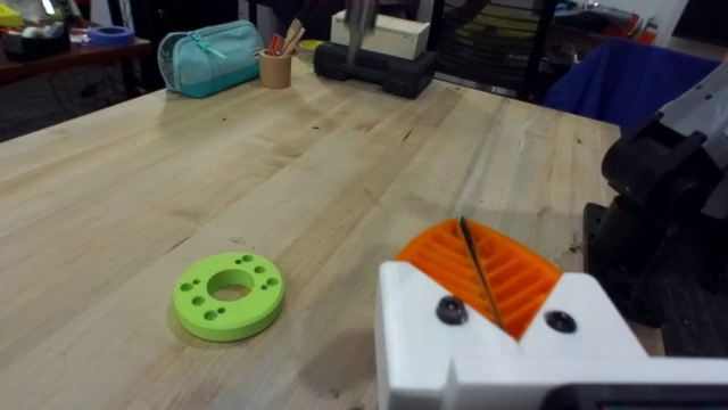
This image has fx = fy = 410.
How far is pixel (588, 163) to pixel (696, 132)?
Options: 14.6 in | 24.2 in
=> 14.6 in
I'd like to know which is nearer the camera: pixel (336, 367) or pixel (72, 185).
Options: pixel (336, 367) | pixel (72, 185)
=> pixel (336, 367)
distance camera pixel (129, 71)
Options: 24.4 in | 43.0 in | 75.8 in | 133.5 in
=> 75.8 in
